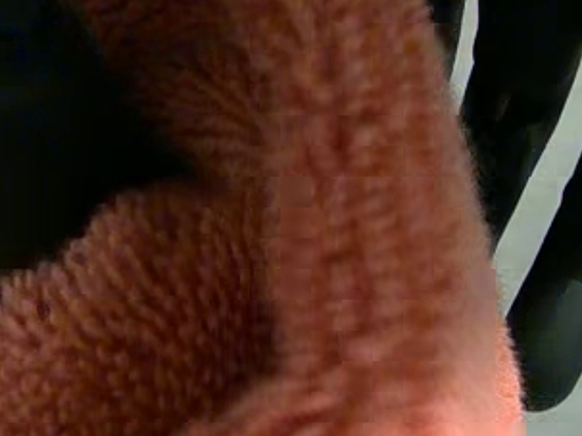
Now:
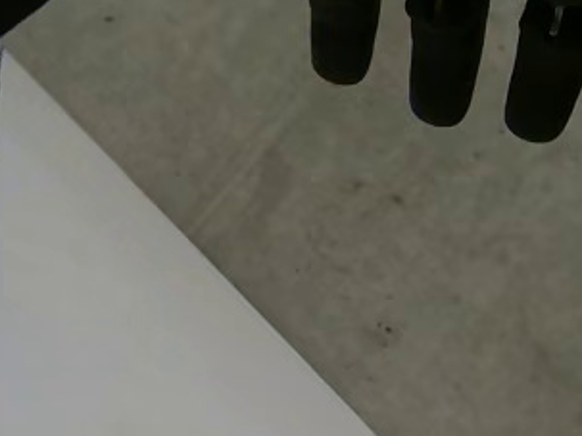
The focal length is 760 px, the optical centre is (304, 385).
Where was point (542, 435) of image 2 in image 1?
out of view
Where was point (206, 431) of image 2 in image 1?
out of view
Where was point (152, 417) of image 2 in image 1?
out of view
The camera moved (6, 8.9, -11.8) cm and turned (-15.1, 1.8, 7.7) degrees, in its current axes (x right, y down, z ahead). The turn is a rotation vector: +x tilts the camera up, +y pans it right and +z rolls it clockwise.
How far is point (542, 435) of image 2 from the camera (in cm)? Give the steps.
Match in image 1: out of view, so can't triangulate
Depth by eye ≈ 66.4 cm
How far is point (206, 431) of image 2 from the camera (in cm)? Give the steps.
Match in image 1: out of view, so can't triangulate
Depth by eye ≈ 45.7 cm
